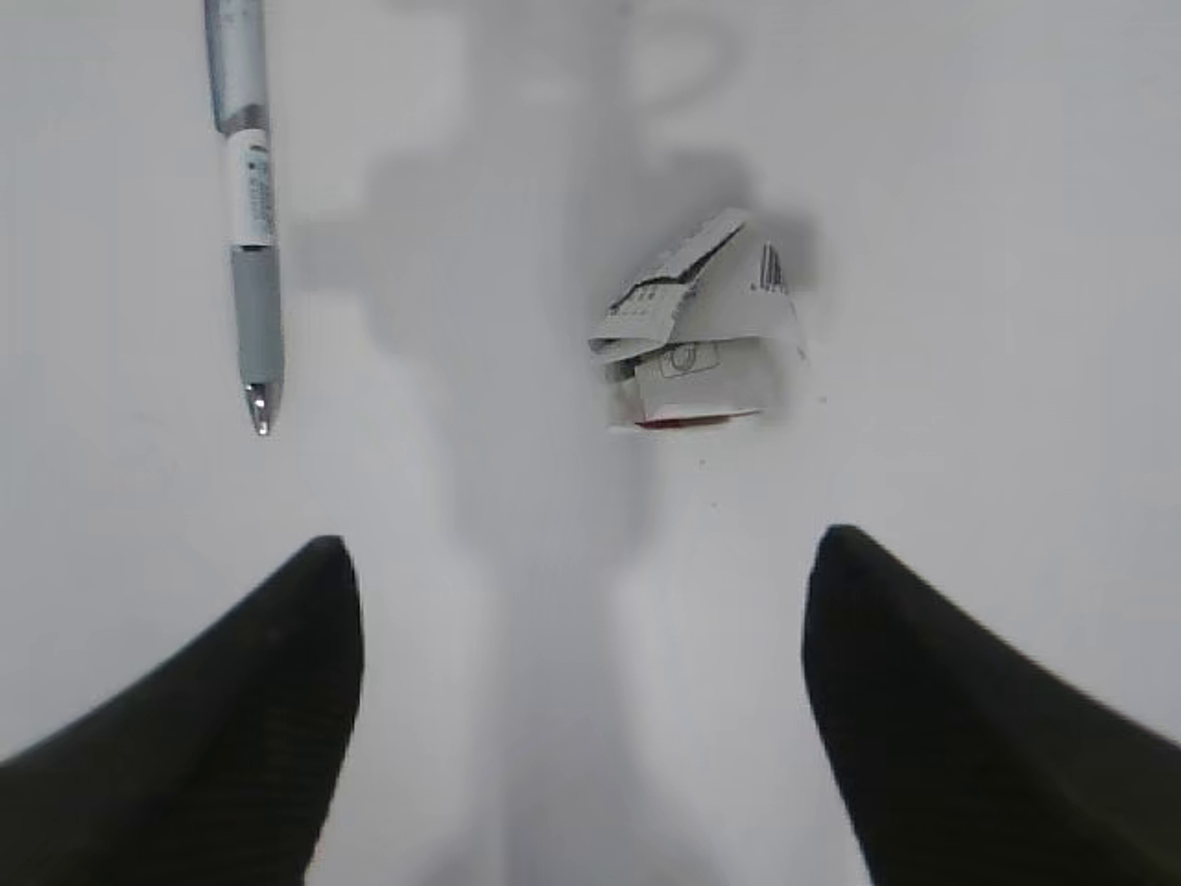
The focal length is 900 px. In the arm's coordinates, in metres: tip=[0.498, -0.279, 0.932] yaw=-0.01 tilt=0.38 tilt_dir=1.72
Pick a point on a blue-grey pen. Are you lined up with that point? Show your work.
Blue-grey pen: at (235, 37)
Where the gripper would land: (606, 471)
Gap right in the image ≈ -0.103 m
Gap up in the image ≈ 0.121 m
Image right, in the arm's axes = (cos(yaw), sin(yaw)) = (cos(-0.01), sin(-0.01)) = (1.000, -0.010)
Image up, in the arm's axes = (-sin(yaw), cos(yaw)) = (0.010, 1.000)
Move = gap right · image right + gap up · image up = -0.103 · (1.000, -0.010) + 0.121 · (0.010, 1.000) = (-0.102, 0.122) m
Goal = tip + move = (0.498, -0.279) + (-0.102, 0.122) = (0.396, -0.157) m
Length of the move = √((-0.102)² + 0.122²) = 0.159 m
Lined up (within 0.02 m)? 0.159 ≥ 0.02, so no
